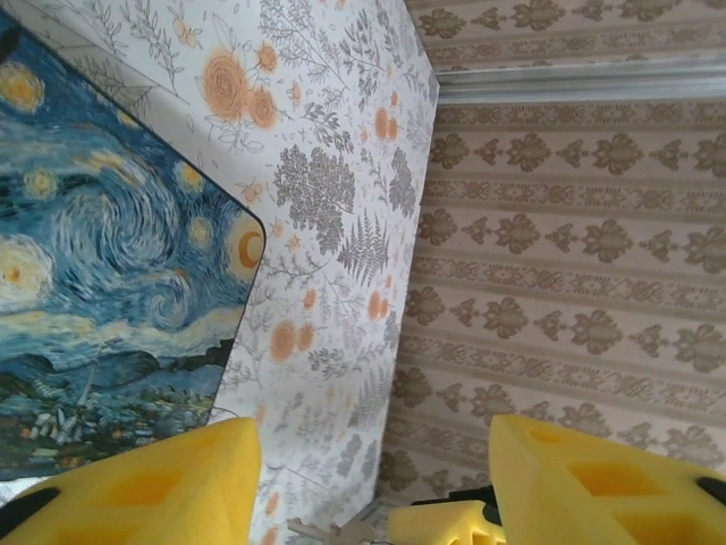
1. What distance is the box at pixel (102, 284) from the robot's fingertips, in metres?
My estimate: 0.122 metres.
